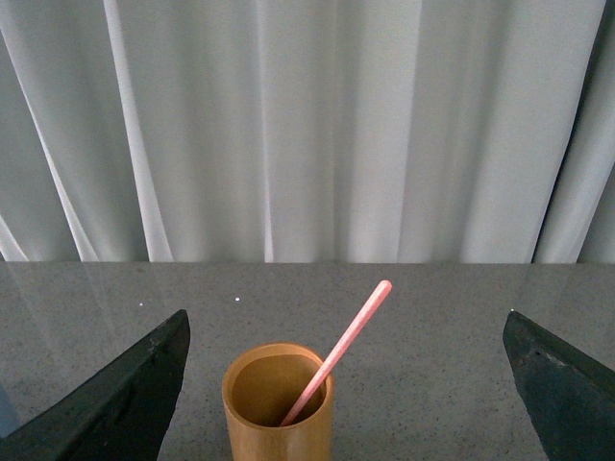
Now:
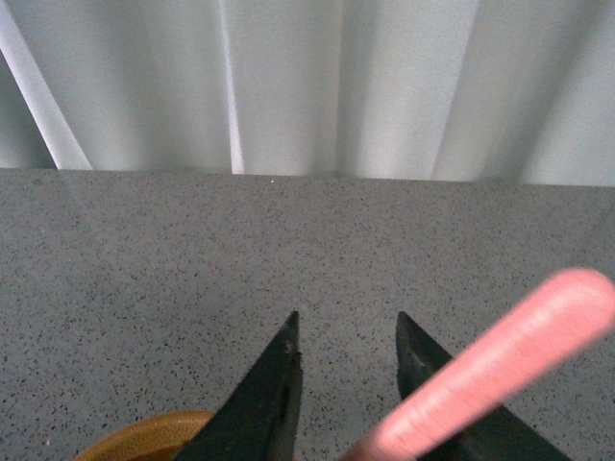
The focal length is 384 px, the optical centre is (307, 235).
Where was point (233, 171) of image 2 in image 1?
[266, 260]
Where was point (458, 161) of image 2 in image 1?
[413, 250]
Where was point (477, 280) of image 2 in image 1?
[422, 322]
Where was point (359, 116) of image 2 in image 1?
[347, 224]
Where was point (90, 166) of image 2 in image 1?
[172, 259]
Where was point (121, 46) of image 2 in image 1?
[204, 188]
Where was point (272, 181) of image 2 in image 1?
[292, 267]
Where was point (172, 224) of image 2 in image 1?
[231, 294]
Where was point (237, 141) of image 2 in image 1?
[270, 241]
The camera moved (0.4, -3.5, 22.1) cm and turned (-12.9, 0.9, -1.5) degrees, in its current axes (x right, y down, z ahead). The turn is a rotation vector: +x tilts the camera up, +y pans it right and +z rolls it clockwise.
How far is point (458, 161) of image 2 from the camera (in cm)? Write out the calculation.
Same point in image 1: (413, 250)
Lens distortion: small
Corrected for the turn = (413, 250) rotated by (12.9, -0.9, 1.5) degrees = (409, 166)
Shift in x = 409 - 458 = -49 px
Pixels from centre = 409 - 307 = 102 px
Depth = (focal length × move right - pixels from centre × move ahead) / shift = (384 × 0.4 - 102 × 22.1) / (-49) = (153.6 - 2254.2) / (-49) = -2100.6 / (-49) = 42.9 cm
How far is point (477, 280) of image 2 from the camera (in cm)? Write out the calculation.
Same point in image 1: (422, 322)
Lens distortion: small
Corrected for the turn = (422, 322) rotated by (12.9, -0.9, 1.5) degrees = (411, 237)
Shift in x = 411 - 477 = -66 px
Pixels from centre = 411 - 307 = 104 px
Depth = (focal length × move right - pixels from centre × move ahead) / shift = (384 × 0.4 - 104 × 22.1) / (-66) = (153.6 - 2298.4) / (-66) = -2144.8 / (-66) = 32.5 cm
